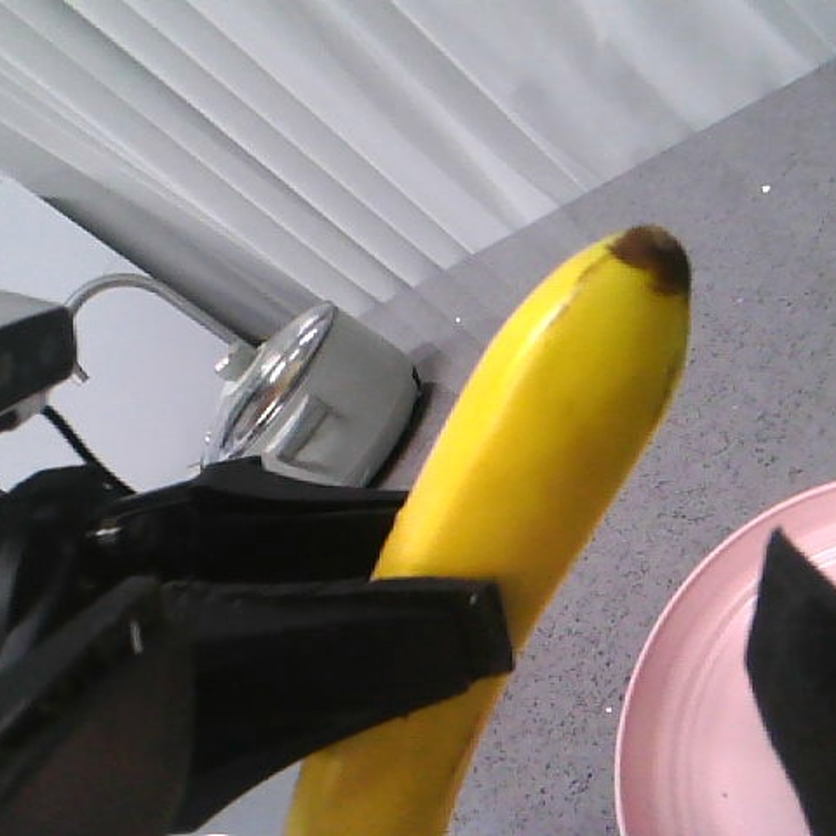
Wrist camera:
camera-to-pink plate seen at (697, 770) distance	36 cm.
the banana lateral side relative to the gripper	Right.
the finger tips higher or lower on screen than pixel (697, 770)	Higher.
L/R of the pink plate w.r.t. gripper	Right.
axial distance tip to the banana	5 cm.
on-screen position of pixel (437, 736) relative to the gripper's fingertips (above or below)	Below.
